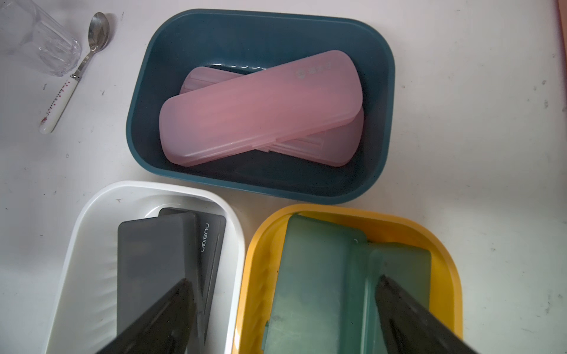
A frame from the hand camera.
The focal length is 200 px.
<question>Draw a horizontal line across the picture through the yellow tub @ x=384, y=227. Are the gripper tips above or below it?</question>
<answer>Below</answer>
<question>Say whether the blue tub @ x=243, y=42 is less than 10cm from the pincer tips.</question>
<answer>Nope</answer>
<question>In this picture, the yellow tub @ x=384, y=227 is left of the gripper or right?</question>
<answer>Right</answer>
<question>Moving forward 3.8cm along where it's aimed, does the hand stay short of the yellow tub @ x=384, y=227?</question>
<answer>Yep</answer>
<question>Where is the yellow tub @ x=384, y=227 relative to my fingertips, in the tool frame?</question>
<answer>Right by 8.4cm, then down by 2.4cm, then forward by 7.0cm</answer>
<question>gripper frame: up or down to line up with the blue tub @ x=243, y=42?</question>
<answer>Up</answer>
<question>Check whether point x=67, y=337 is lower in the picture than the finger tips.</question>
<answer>Yep</answer>
